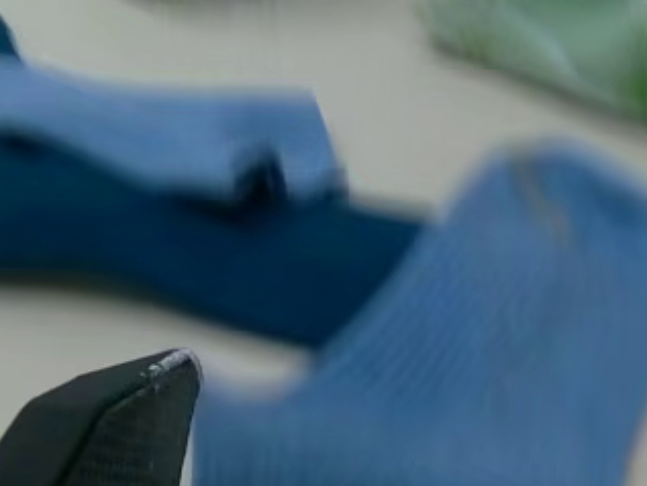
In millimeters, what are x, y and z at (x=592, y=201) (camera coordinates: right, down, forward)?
(97, -15, 279)

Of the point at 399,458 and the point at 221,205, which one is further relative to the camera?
the point at 221,205

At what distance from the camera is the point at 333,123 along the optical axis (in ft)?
1.094

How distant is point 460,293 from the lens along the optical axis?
23.2cm

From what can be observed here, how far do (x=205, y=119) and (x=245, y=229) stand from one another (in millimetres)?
64

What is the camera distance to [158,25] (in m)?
0.394

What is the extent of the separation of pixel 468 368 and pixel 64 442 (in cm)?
15.4

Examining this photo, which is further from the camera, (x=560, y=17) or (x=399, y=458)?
(x=560, y=17)

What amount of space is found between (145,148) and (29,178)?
0.041 m

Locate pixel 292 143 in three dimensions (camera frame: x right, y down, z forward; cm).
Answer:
(-1.0, -3.4, 28.7)

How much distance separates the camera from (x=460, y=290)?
0.764 ft

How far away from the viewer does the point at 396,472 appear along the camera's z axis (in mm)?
178

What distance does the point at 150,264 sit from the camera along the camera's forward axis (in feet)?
0.767

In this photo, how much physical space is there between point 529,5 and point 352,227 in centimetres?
19.7

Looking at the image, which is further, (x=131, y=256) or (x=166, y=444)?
(x=131, y=256)

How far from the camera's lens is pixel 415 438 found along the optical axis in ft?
0.619

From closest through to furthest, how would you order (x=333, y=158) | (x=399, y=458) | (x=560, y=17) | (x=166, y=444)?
1. (x=166, y=444)
2. (x=399, y=458)
3. (x=333, y=158)
4. (x=560, y=17)

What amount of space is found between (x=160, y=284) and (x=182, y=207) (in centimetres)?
2.9

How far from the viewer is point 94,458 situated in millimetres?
72

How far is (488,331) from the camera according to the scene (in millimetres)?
223

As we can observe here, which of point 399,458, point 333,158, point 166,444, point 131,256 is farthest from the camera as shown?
point 333,158

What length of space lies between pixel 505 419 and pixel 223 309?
3.34 inches

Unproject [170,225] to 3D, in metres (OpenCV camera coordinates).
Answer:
(-0.045, -0.005, 0.242)
